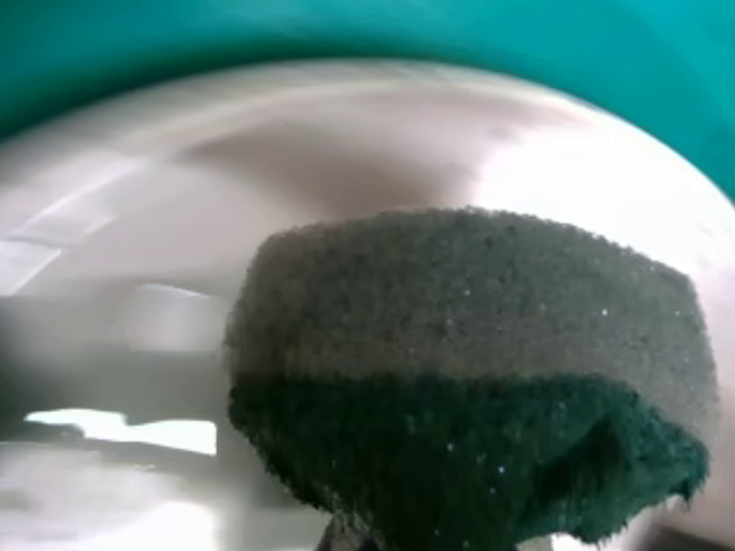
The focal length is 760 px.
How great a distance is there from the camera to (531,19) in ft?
0.382

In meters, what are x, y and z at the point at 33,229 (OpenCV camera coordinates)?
(-0.046, -0.006, 0.110)

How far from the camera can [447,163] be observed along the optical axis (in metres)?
0.121

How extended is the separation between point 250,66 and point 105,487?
7.5cm

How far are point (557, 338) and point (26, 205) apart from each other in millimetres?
76

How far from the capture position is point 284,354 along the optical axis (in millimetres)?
75

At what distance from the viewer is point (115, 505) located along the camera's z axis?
0.134m

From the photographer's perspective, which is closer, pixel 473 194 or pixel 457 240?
pixel 457 240

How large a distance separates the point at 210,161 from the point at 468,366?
59 millimetres

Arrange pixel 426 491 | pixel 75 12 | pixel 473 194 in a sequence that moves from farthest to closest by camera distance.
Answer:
pixel 473 194
pixel 75 12
pixel 426 491

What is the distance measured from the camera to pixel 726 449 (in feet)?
0.561

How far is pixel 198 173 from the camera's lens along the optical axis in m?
0.113

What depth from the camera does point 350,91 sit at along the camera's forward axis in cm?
11.3

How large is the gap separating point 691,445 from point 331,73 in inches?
2.78

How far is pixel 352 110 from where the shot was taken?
0.114 m

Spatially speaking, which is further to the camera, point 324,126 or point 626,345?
point 324,126

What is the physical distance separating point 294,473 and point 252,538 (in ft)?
0.257

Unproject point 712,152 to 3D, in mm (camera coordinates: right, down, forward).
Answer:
(65, -23, 136)

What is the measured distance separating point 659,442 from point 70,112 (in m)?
0.085

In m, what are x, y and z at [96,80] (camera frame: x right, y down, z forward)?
(-0.036, -0.026, 0.104)

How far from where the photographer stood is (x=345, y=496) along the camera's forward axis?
7.2cm

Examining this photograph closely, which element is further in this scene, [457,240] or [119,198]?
[119,198]

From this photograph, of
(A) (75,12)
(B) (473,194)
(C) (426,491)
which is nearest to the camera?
(C) (426,491)
